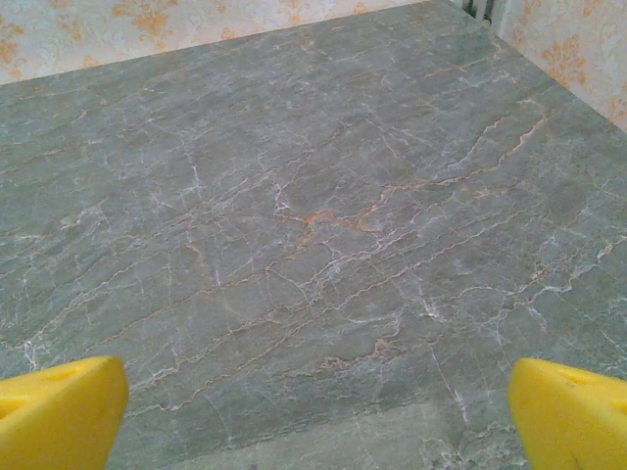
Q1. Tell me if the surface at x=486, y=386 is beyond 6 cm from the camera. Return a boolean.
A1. True

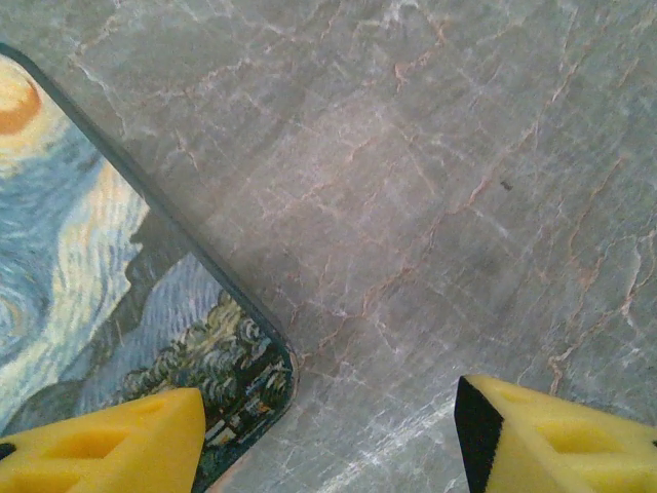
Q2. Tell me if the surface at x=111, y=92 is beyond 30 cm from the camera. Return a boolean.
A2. False

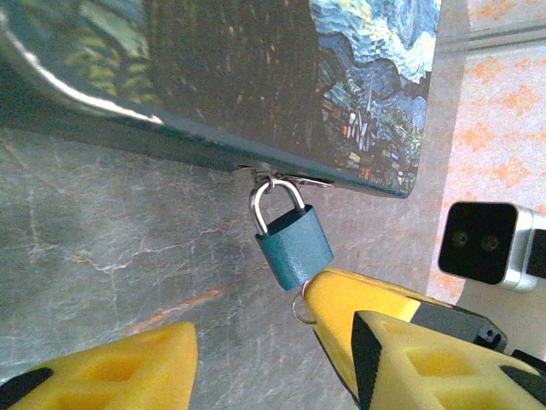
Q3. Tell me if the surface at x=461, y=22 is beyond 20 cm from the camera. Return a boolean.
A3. True

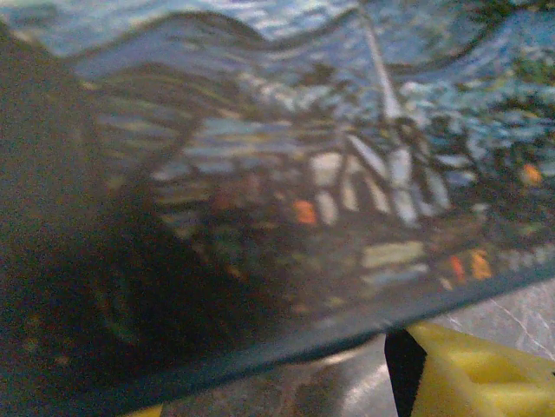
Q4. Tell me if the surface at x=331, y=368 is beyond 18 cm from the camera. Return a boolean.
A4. False

